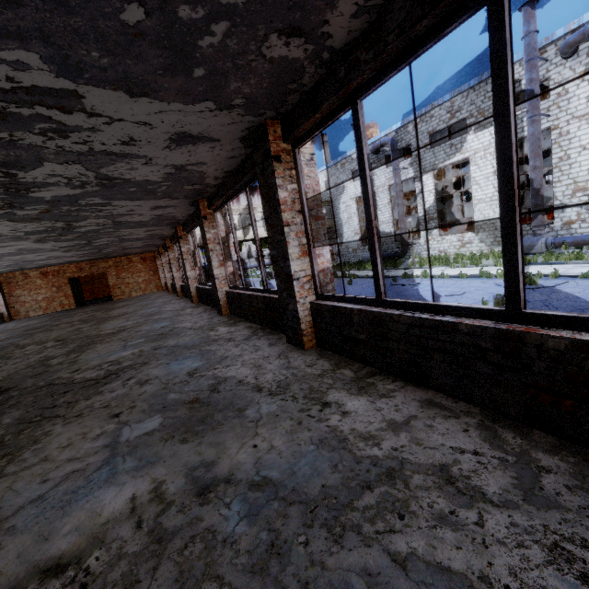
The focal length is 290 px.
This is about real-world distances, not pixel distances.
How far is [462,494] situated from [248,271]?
4951 cm

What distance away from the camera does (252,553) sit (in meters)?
1.51

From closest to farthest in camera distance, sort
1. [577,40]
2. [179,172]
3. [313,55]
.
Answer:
[313,55], [179,172], [577,40]

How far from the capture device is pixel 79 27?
2010mm

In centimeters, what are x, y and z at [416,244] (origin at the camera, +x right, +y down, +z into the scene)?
(1051, -432, 2538)

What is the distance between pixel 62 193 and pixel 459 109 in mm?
23898

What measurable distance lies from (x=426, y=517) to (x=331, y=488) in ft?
1.78

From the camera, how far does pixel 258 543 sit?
1555 millimetres

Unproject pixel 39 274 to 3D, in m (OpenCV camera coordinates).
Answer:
(-17.93, -1.39, 20.67)

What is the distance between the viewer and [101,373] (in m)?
4.94

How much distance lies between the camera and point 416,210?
36.3 meters

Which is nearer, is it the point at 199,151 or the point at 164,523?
the point at 164,523

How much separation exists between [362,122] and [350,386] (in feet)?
8.75

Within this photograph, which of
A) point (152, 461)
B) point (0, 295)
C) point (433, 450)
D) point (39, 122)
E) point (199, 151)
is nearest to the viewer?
point (433, 450)

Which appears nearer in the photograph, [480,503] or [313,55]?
[480,503]

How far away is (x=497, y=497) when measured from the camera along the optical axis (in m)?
1.58

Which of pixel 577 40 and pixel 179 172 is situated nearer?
pixel 179 172

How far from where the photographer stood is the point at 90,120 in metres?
3.17

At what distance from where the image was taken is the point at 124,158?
14.3ft

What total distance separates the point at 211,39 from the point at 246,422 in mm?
3223

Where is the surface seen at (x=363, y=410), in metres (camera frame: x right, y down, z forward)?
(0.61, 1.02, 2.58)

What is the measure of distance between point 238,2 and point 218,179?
14.7ft

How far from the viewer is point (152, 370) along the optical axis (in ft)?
15.2
